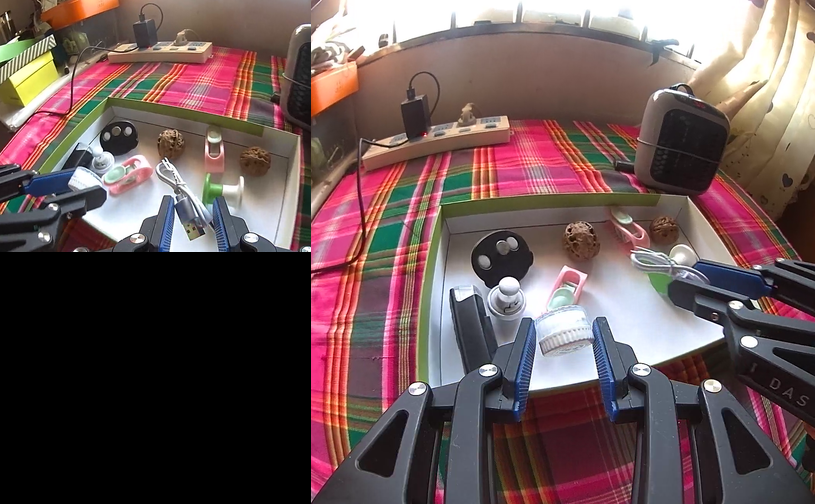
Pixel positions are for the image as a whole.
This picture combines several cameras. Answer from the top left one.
Input: Which is further off, the spot at pixel (180, 17) or the spot at pixel (176, 153)?
Output: the spot at pixel (180, 17)
Input: Which has the lower depth value, the spot at pixel (129, 183) or the spot at pixel (181, 110)?
Output: the spot at pixel (129, 183)
Input: Am I right that the spot at pixel (159, 248) is closer to the camera than the spot at pixel (244, 154), or not? (yes/no)
Output: yes
